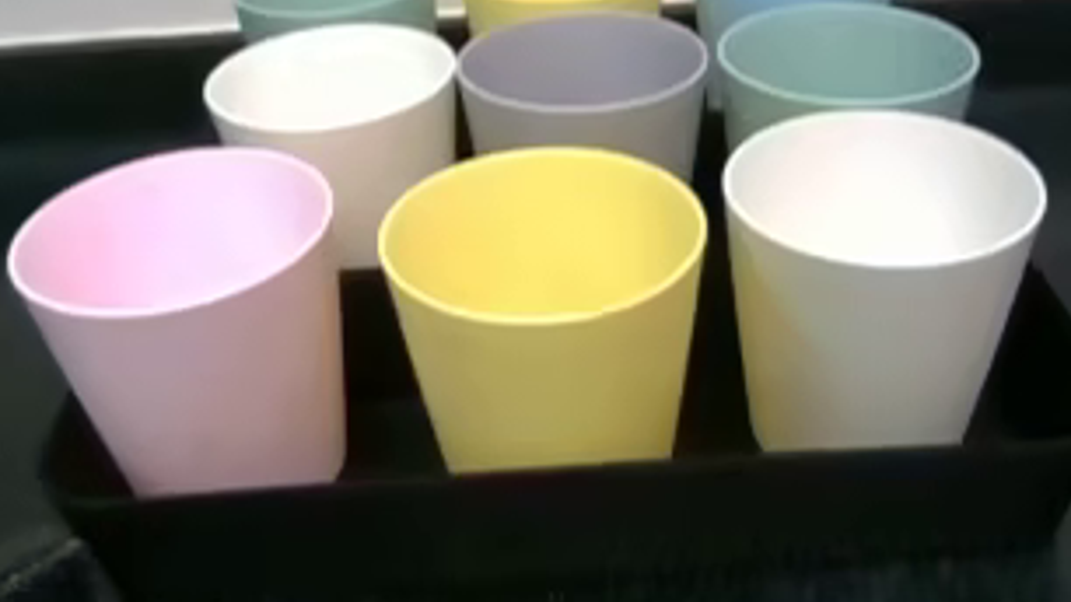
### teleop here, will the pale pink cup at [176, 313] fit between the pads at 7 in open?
Yes.

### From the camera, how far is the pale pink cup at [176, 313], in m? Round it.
0.24 m, roughly.

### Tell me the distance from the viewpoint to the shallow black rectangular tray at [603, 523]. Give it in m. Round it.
The shallow black rectangular tray at [603, 523] sits about 0.27 m away.

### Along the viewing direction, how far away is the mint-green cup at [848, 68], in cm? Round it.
The camera is 36 cm from the mint-green cup at [848, 68].

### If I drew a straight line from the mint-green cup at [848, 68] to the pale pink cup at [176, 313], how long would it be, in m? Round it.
I get 0.22 m.

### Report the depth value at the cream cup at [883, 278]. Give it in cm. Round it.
The depth is 25 cm.

